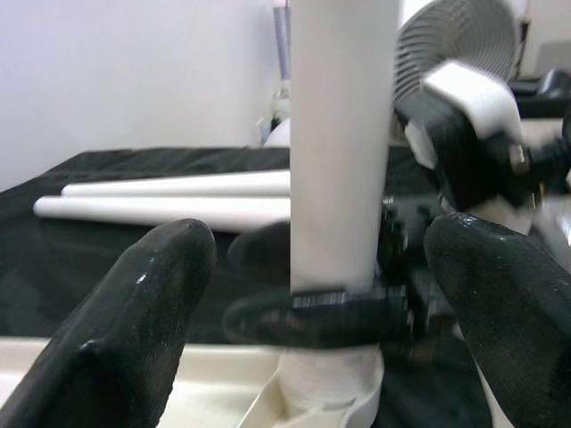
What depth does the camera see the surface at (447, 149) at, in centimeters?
14.1
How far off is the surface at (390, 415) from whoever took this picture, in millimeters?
205
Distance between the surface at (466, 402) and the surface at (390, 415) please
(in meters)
0.045
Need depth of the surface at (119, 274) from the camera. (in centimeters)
6.6
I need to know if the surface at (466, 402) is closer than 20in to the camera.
yep
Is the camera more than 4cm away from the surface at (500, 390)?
yep
